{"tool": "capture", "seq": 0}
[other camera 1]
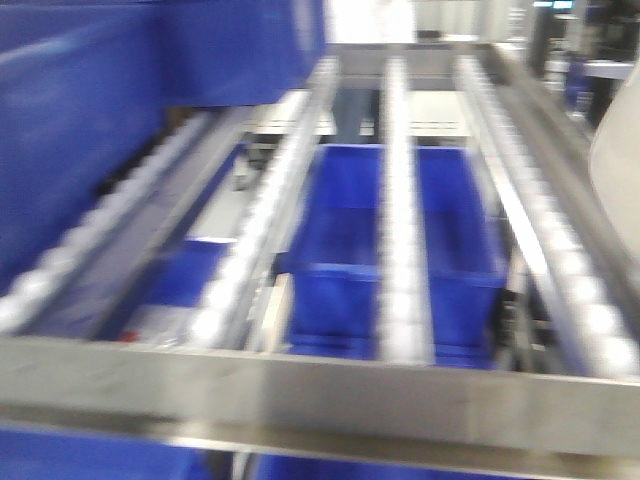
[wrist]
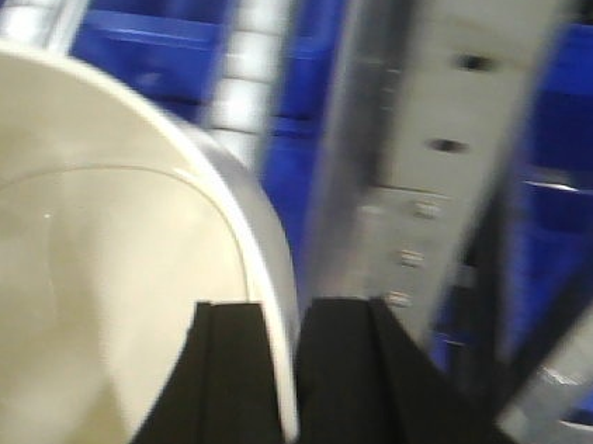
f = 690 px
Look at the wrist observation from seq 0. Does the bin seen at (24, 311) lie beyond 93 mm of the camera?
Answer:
Yes.
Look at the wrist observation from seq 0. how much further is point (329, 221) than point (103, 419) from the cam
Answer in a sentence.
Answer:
That's about 187 mm.
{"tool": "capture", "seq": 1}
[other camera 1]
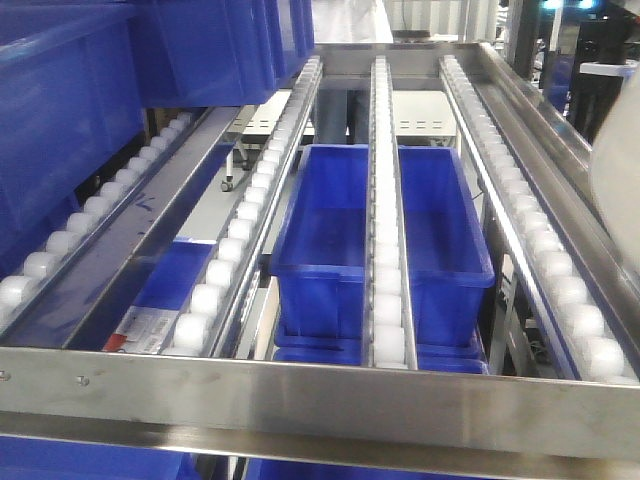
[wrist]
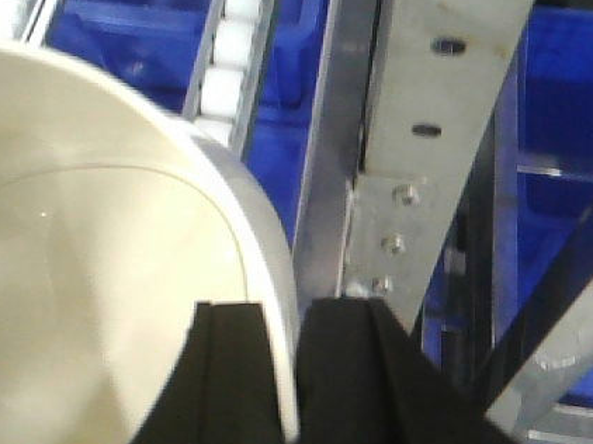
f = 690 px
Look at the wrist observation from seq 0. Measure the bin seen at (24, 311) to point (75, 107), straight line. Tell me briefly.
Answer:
Roughly 62 mm in a straight line.
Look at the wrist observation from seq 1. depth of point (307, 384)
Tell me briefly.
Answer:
About 93 mm.
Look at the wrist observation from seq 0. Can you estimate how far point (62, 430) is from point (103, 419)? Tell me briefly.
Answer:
Looks like 10 mm.
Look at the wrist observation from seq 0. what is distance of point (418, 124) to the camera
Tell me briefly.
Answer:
Roughly 288 mm from the viewpoint.
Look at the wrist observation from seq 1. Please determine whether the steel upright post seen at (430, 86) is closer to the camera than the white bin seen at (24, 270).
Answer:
No.
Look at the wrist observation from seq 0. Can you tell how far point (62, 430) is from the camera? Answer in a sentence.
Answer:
I'd say 176 mm.
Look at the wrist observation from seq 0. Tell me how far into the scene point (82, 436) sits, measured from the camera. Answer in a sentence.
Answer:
That's 177 mm.
